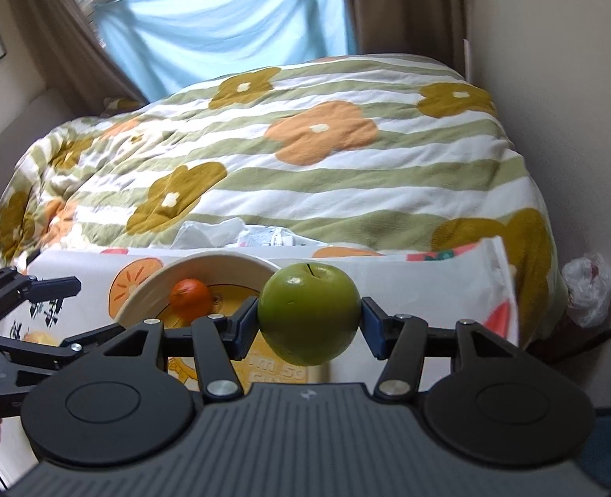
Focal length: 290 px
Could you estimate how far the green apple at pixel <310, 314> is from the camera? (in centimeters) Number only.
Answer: 11.7
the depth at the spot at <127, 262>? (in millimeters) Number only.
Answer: 314
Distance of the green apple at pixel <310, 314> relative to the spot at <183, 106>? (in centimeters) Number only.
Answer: 116.9
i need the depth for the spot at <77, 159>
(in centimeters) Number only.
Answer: 93.0
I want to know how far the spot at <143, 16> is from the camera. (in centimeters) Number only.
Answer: 96.9
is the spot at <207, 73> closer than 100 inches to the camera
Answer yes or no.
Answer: yes
